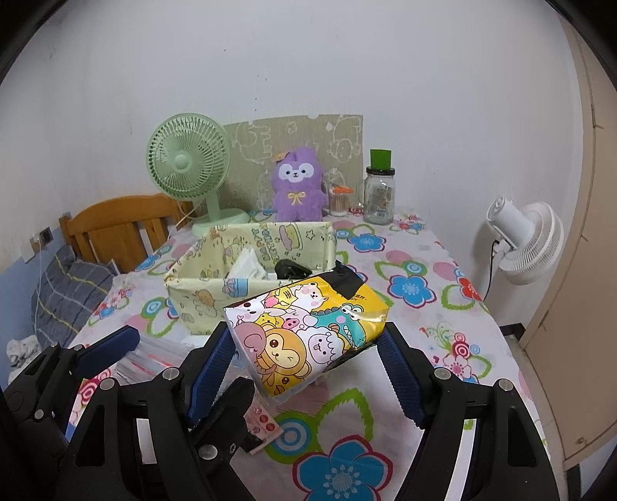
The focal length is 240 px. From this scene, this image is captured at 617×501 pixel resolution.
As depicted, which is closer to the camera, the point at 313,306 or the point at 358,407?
the point at 313,306

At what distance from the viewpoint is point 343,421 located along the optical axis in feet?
0.629

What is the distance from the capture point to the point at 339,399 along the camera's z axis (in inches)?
8.44

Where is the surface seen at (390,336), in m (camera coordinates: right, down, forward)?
(0.038, 0.033, 0.100)

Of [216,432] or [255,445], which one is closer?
[216,432]

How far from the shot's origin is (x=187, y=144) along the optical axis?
0.428 m

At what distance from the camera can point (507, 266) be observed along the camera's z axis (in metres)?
0.541

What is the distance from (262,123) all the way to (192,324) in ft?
1.910

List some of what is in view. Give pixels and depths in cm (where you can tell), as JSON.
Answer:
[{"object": "pale yellow fabric basket", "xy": [201, 297], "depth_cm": 24.3}, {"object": "yellow cartoon-print tissue pack", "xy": [309, 332], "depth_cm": 10.1}, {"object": "white fan", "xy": [528, 239]}]

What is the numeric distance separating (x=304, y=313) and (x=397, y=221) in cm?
56.4

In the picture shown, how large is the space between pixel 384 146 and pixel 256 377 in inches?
27.13

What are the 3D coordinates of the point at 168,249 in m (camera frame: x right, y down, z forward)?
(-0.358, -0.038, 0.544)

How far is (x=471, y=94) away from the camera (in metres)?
0.461

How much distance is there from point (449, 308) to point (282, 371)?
0.315 metres

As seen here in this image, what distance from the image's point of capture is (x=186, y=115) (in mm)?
398

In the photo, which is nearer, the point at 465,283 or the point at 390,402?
the point at 390,402

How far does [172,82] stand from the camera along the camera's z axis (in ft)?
1.668

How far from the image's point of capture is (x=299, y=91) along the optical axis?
538 mm
